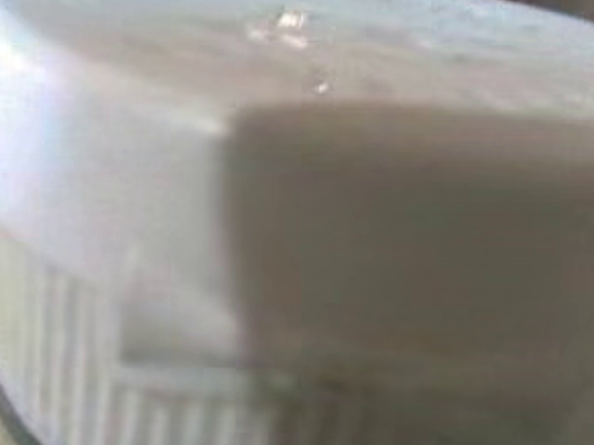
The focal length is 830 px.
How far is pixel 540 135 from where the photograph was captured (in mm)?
59

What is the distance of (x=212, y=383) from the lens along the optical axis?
5.8 cm

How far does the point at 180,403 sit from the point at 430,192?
23mm

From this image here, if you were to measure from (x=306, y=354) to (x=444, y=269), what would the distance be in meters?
0.011

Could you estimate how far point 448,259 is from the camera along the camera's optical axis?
0.057m

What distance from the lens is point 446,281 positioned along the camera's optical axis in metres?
0.057

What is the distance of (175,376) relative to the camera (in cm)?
5.8

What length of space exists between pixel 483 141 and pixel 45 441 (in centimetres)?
3.7

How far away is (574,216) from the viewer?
0.195 feet

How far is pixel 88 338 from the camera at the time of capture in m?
0.058

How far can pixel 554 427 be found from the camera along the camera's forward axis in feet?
0.213

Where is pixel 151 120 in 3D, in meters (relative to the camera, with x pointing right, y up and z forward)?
(-0.010, 0.007, 0.054)

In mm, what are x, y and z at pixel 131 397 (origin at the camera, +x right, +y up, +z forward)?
(-12, -13, 57)

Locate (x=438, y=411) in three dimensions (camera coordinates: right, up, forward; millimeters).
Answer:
(10, -13, 60)

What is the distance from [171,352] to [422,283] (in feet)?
0.059

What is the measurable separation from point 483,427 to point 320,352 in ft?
0.046

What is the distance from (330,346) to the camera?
0.057 m

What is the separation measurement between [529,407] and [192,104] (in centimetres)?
3.3
